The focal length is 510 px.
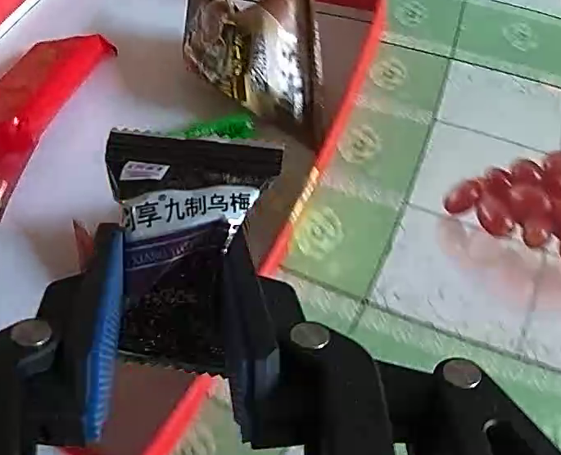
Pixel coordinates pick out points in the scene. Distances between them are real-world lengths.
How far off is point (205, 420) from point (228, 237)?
4.00 inches

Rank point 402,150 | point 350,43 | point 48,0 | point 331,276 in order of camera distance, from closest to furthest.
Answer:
point 331,276
point 402,150
point 350,43
point 48,0

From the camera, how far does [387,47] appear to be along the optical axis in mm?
260

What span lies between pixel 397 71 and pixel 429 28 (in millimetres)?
42

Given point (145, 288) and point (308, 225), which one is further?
point (308, 225)

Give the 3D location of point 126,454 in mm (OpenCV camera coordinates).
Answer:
(-52, 89, 172)

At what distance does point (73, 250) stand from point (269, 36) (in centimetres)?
12.8

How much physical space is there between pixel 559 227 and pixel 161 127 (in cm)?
19.6

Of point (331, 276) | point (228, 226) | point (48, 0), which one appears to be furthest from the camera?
point (48, 0)

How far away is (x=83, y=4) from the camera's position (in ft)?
0.99

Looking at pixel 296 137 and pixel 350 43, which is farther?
pixel 350 43

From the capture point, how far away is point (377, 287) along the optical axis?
0.655 feet

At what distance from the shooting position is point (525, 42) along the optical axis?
0.25 metres

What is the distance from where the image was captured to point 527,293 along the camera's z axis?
0.622 feet

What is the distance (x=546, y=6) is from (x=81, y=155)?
28.9 centimetres

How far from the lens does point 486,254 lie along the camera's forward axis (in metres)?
0.20

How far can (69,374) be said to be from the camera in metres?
0.07

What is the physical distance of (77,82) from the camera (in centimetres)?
24.2

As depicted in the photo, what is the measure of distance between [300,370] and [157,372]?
11.8 cm

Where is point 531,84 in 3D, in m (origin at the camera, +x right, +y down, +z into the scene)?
(0.136, -0.065, 0.236)

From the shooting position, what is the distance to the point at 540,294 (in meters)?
0.19

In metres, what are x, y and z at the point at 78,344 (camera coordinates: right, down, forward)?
(-0.032, 0.021, 0.078)

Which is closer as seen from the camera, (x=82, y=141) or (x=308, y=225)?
(x=308, y=225)
